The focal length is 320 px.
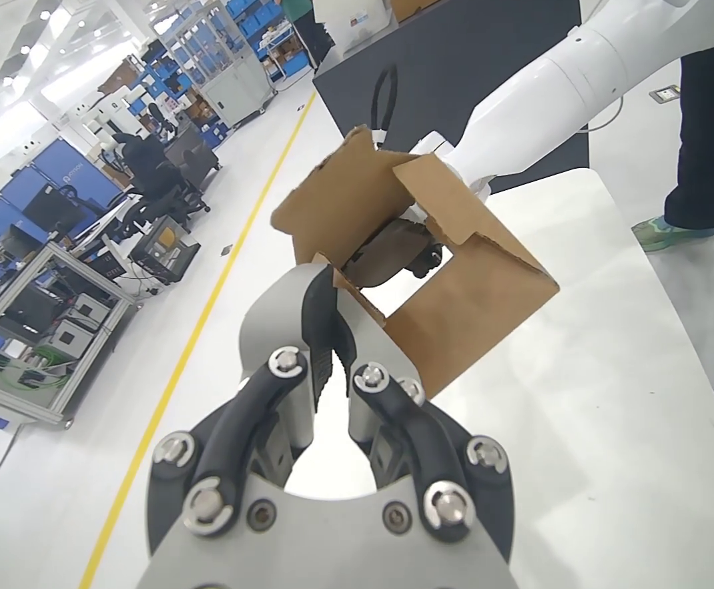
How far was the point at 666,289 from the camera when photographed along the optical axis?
1.011m

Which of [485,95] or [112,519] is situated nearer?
[485,95]

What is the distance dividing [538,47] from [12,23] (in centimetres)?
890.0

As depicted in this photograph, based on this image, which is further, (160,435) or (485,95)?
(160,435)

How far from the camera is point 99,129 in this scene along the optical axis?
3.329 metres

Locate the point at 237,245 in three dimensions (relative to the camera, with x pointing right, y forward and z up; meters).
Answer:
(-0.997, 2.601, 0.415)

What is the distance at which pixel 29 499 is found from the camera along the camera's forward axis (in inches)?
73.52

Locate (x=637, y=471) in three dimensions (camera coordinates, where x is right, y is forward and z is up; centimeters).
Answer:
(27.2, 30.8, -17.1)

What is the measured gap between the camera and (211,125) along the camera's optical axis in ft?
18.787

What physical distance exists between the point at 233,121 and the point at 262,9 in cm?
203.4

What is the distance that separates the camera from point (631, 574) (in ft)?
0.869

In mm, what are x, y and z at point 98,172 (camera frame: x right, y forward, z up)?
(-4991, 5576, 2370)

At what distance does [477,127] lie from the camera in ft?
1.106

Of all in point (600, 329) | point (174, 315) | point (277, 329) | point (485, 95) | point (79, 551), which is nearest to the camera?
point (277, 329)

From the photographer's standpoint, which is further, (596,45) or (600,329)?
(600,329)

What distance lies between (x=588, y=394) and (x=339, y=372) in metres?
0.341

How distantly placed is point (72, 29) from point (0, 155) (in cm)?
281.5

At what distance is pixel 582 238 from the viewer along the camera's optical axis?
0.481 metres

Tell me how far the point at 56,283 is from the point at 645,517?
429.4 centimetres

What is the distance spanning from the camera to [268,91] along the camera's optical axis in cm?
552.4

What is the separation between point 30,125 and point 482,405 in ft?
28.450

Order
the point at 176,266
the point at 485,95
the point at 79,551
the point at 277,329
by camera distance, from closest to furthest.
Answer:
the point at 277,329, the point at 485,95, the point at 79,551, the point at 176,266

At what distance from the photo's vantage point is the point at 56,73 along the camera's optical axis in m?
5.302
